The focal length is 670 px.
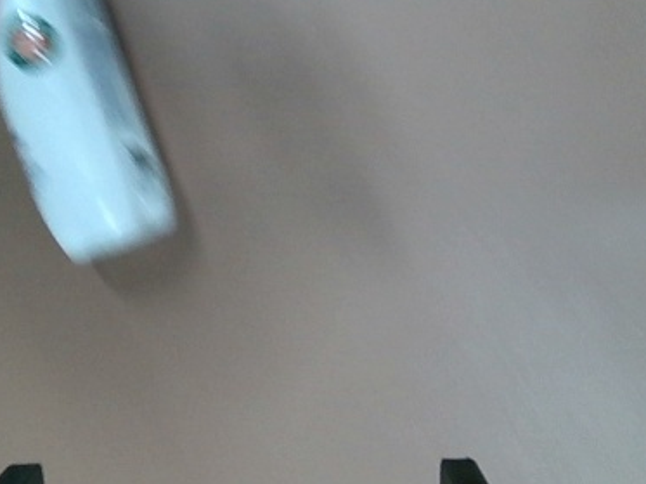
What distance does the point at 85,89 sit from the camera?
34.8cm

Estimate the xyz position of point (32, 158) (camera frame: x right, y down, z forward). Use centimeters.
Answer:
(-15.7, -4.5, 35.3)

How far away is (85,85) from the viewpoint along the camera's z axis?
349 mm

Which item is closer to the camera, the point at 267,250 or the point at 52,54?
the point at 52,54

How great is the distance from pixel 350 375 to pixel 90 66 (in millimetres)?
238

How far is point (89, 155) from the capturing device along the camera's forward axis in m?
0.350

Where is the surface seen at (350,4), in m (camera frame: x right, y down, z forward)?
(0.017, -0.144, 0.405)

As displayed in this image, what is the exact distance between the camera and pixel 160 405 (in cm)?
43.8

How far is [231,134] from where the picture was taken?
42.0 cm

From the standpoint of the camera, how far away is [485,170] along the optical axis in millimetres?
403

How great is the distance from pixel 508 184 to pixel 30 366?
0.334 meters

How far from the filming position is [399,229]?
0.412 metres

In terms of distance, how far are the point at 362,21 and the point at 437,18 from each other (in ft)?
0.145

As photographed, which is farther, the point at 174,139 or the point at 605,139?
the point at 174,139

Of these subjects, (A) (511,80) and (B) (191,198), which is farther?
(B) (191,198)

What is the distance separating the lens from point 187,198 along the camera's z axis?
42.7cm

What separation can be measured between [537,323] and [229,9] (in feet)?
0.879
